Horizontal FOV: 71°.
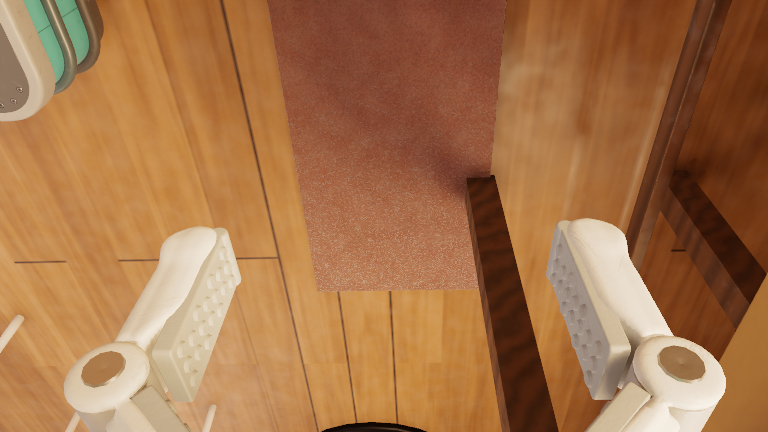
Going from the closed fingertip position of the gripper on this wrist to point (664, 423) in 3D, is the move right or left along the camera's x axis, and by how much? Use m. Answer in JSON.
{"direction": "right", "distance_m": 0.040}

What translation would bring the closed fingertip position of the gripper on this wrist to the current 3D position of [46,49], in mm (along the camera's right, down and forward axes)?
(-474, -240, 629)

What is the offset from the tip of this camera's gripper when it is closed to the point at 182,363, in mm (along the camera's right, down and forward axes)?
(-37, 19, -25)

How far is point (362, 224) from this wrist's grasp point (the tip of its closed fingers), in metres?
1.070

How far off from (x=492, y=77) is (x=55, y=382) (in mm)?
1538

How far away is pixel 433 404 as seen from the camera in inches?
64.18

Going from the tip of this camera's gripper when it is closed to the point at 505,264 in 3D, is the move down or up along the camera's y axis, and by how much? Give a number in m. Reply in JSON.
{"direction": "down", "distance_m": 0.074}

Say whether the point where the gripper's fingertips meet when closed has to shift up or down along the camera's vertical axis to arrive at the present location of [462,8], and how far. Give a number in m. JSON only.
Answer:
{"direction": "up", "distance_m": 0.355}

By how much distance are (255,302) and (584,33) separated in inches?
38.18

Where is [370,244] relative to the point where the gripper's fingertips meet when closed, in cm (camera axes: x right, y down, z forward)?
(-3.2, 5.8, 110.5)

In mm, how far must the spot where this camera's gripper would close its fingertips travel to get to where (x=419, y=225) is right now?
1070

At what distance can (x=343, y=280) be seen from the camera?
4.259 ft

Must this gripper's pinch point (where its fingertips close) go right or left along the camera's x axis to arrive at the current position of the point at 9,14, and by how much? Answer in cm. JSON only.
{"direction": "left", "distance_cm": 46.7}

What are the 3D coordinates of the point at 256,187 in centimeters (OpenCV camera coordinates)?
(-27.3, -6.1, 114.6)

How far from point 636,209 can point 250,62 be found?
703mm

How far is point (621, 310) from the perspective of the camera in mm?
92

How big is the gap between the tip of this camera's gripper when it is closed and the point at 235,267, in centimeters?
3.5

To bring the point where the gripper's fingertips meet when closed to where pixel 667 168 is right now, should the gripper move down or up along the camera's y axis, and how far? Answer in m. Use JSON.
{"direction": "up", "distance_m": 0.073}

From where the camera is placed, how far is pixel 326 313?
1.388m

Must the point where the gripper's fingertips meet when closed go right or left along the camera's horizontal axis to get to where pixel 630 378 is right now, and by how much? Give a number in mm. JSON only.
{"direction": "right", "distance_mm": 38}
